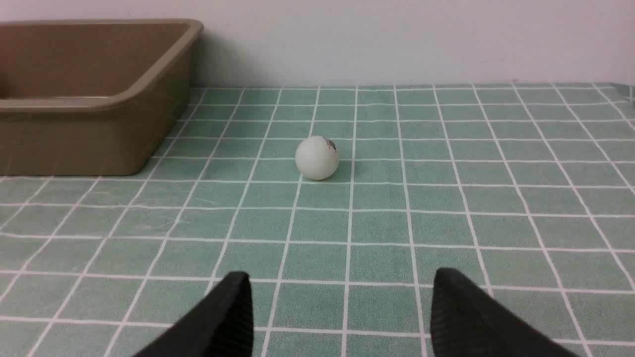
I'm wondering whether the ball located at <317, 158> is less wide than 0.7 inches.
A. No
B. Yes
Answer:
A
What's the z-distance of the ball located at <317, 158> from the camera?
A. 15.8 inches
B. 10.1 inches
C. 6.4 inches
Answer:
A
